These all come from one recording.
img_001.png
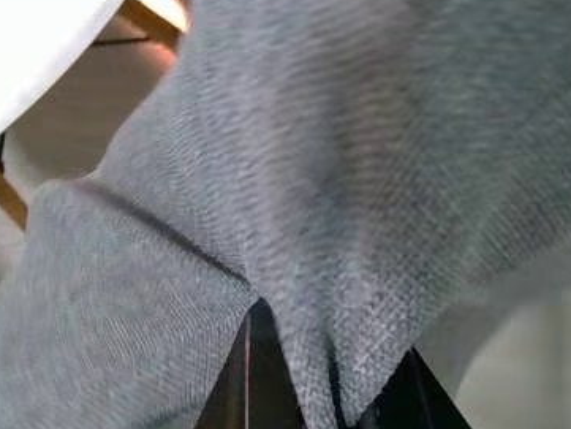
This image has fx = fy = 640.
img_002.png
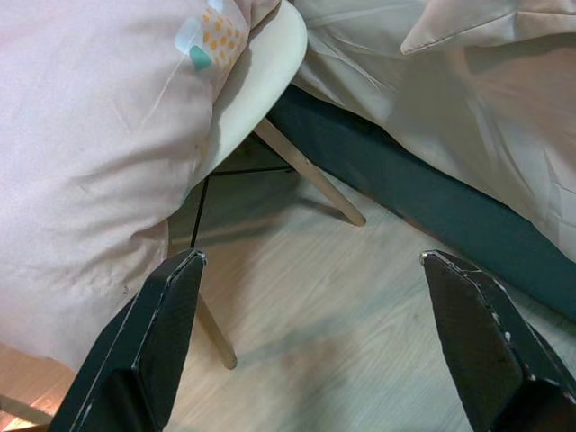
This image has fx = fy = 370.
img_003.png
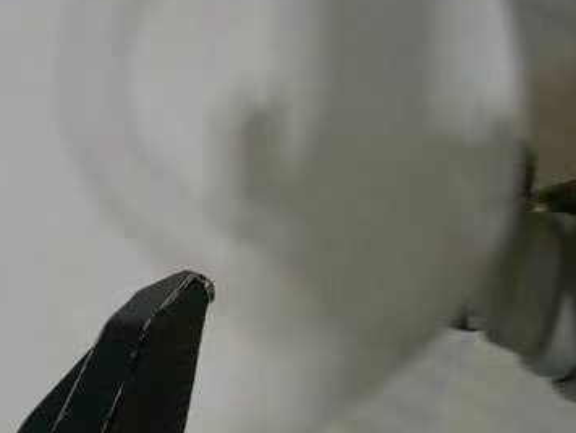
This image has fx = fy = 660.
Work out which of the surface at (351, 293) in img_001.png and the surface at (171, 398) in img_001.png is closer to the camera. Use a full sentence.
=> Out of the surface at (351, 293) in img_001.png and the surface at (171, 398) in img_001.png, closest to the camera is the surface at (351, 293) in img_001.png.
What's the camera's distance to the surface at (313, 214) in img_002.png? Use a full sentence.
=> The distance from the camera to the surface at (313, 214) in img_002.png is 0.756 m.
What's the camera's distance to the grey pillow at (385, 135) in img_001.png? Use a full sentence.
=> The image puts the grey pillow at (385, 135) in img_001.png at a depth of 0.065 m.
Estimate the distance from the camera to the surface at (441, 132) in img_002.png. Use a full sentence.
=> The distance from the camera to the surface at (441, 132) in img_002.png is 0.422 m.
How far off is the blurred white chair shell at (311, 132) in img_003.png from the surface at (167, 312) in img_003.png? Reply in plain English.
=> Straight-line distance, the surface at (167, 312) in img_003.png to the blurred white chair shell at (311, 132) in img_003.png: 0.117 m.
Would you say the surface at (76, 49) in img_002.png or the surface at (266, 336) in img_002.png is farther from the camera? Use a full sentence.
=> Ranking the surface at (76, 49) in img_002.png and the surface at (266, 336) in img_002.png by depth, the farther comes out as the surface at (266, 336) in img_002.png.
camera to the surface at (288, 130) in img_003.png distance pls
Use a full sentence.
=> Measured from the camera, the surface at (288, 130) in img_003.png is 0.204 m away.
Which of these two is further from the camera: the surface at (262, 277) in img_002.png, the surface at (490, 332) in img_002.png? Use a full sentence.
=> When the surface at (262, 277) in img_002.png and the surface at (490, 332) in img_002.png are compared by camera distance, the farther is the surface at (262, 277) in img_002.png.
